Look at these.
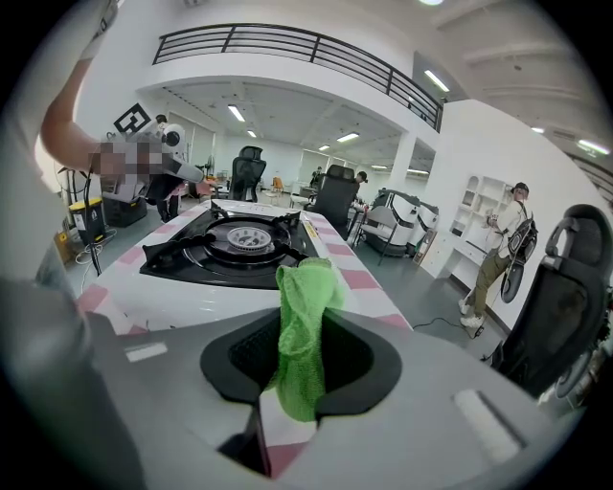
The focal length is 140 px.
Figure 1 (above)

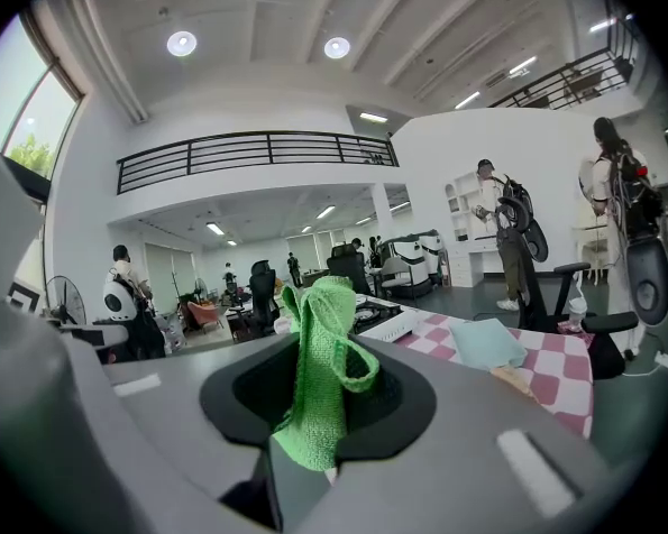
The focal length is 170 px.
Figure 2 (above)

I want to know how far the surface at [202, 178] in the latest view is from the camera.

2.06 m

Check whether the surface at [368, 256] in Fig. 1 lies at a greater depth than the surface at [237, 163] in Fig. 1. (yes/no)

yes

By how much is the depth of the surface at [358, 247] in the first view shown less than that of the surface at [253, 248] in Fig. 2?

3.90 m

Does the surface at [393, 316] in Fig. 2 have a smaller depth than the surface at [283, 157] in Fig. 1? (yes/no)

yes

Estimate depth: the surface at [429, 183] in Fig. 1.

2.46 m

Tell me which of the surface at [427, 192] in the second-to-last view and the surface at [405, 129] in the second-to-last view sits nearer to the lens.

the surface at [405, 129] in the second-to-last view

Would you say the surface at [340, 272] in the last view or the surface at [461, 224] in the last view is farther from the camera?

the surface at [461, 224] in the last view

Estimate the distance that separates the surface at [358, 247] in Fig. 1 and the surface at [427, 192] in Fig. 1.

2.10 m

